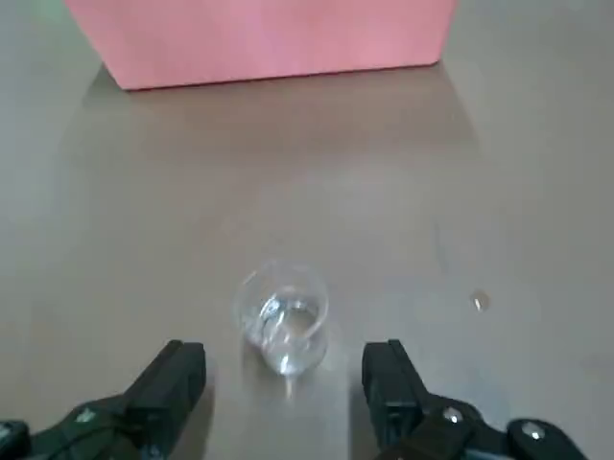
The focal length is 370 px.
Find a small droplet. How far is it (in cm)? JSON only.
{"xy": [481, 299], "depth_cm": 19.7}
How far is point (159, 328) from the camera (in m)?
0.201
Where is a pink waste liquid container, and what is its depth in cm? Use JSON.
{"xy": [154, 43], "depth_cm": 30.5}
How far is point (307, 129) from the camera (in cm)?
29.3
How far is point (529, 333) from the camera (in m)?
0.184
